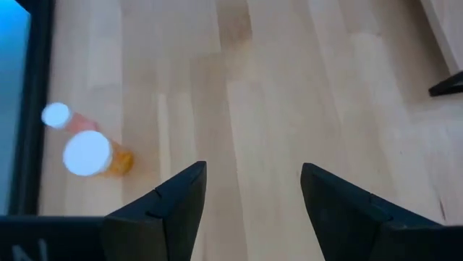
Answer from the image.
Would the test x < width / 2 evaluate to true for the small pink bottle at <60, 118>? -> Yes.
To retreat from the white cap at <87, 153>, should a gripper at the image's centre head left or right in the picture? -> Right.
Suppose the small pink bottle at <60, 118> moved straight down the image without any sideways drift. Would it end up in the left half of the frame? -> Yes.
